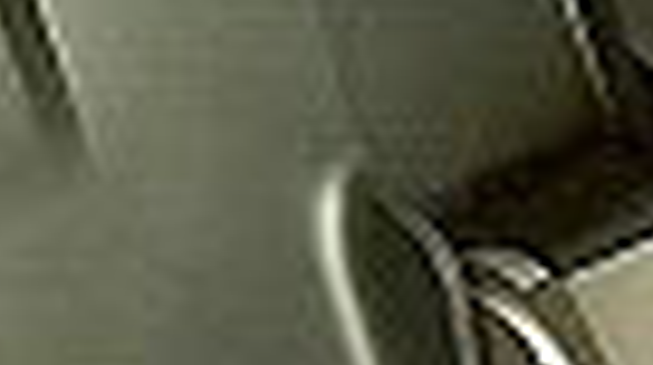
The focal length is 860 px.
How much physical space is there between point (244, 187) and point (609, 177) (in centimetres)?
22.5

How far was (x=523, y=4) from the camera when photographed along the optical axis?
507 millimetres

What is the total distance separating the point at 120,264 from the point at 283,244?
0.075 meters

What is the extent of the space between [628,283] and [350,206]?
0.425 ft

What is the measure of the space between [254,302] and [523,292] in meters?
0.118

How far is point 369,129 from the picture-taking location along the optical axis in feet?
1.458

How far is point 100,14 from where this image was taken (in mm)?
358

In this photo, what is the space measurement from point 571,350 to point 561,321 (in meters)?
0.013

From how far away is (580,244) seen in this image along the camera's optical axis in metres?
0.394

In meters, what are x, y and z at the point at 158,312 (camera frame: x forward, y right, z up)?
(0.360, -0.070, -0.054)

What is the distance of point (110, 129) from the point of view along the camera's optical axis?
0.357 metres

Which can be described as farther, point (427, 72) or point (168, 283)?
point (427, 72)

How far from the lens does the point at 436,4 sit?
47.8 centimetres

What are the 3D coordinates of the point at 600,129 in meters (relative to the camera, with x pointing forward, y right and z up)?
(0.531, 0.169, 0.032)

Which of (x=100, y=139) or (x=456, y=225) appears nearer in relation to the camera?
(x=100, y=139)

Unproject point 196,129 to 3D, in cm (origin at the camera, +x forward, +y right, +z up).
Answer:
(37.4, -5.6, 2.3)

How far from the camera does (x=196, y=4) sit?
1.241 feet

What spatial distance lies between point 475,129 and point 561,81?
0.252 ft

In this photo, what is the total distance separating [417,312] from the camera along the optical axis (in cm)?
39.6

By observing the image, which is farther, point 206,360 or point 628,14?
point 628,14

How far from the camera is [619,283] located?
1.117 feet
